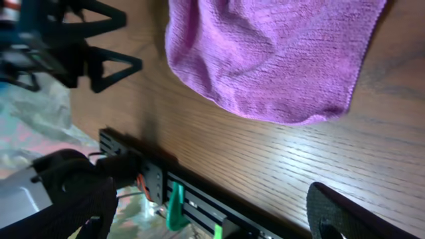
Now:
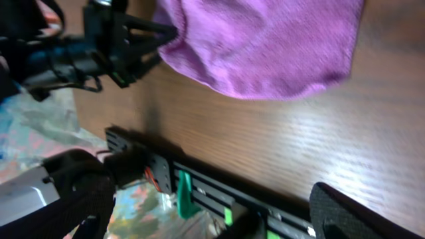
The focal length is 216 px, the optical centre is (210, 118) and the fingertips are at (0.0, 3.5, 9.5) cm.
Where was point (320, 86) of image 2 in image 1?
[320, 117]
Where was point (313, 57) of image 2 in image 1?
[317, 89]
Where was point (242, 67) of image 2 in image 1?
[248, 88]
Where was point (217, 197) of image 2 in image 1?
[208, 212]
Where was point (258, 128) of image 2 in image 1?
[257, 148]
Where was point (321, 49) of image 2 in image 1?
[325, 83]
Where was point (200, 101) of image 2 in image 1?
[202, 115]
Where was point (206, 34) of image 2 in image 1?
[216, 50]
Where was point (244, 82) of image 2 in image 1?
[249, 102]
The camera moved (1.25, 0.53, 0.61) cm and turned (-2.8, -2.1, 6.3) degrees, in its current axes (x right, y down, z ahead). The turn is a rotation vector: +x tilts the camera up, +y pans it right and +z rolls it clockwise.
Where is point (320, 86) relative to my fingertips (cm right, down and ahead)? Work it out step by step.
Same point in image 1: (320, 117)
Lens distortion: small
Corrected for the turn = (320, 117) rotated by (2.8, 2.1, -6.3) degrees = (329, 94)
Parallax in x = 329 − 320 = 9 px, too small to triangulate
Depth ≈ 17.4 cm
Right of the camera = (x − centre x) × depth ÷ focal length = (320 − 210) × 17.4 ÷ 216 = 8.9 cm
Down from the camera = (y − centre y) × depth ÷ focal length = (86 − 118) × 17.4 ÷ 216 = -2.6 cm
Offset = (right, down, depth) − fingertips = (8.9, -2.6, 17.4) − (0.0, 3.5, 9.5) = (8.9, -6.1, 7.9) cm
Would closing now pinch that exact spot? no
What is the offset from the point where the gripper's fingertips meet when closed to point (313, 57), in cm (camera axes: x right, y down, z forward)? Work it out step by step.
Same point in image 1: (317, 89)
Lens distortion: small, but the shift is too small to rely on once the turn is undone
Depth ≈ 18.2 cm
Right of the camera = (x − centre x) × depth ÷ focal length = (313 − 210) × 18.2 ÷ 216 = 8.7 cm
Down from the camera = (y − centre y) × depth ÷ focal length = (57 − 118) × 18.2 ÷ 216 = -5.1 cm
Offset = (right, down, depth) − fingertips = (8.7, -5.1, 18.2) − (0.0, 3.5, 9.5) = (8.7, -8.6, 8.7) cm
Would closing now pinch that exact spot? no
